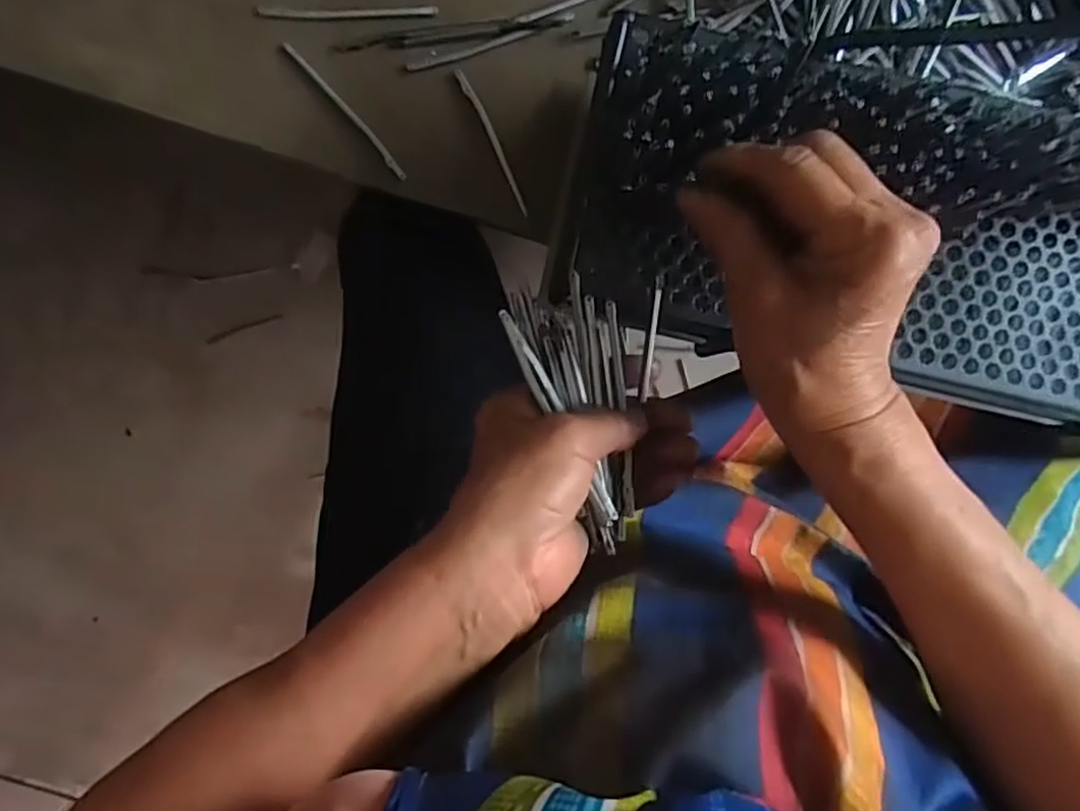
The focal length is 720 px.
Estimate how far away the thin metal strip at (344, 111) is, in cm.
44.2
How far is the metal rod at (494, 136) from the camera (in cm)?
44.6
